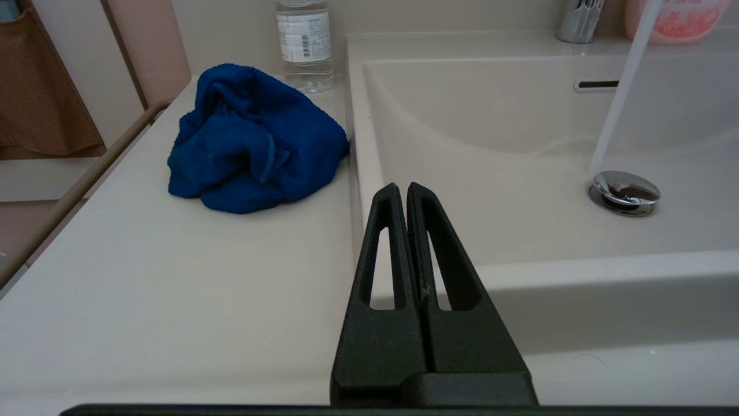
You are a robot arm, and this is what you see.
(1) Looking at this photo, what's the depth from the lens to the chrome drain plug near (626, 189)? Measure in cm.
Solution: about 42.5 cm
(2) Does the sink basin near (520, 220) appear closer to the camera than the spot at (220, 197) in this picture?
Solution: no
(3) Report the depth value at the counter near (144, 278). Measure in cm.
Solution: about 25.0 cm
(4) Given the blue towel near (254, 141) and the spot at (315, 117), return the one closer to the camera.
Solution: the blue towel near (254, 141)
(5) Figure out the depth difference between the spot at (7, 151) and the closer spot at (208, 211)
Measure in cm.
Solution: about 29.9 cm
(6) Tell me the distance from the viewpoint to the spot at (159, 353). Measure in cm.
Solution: about 20.8 cm
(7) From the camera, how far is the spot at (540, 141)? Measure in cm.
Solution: about 48.6 cm
